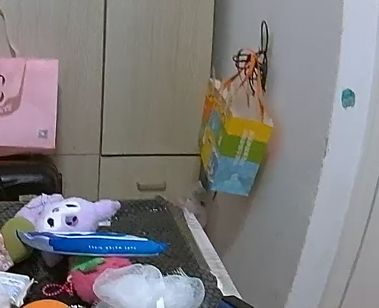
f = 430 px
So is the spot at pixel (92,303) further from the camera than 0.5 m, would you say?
No.
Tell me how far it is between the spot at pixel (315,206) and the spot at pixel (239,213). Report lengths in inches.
Roughly 14.3 in.
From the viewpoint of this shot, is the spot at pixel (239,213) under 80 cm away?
No.
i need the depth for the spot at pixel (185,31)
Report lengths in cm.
Roughly 131.5 cm.
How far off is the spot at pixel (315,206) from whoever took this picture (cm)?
Roughly 84.0 cm.
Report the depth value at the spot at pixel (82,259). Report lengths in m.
Roughly 0.373 m.
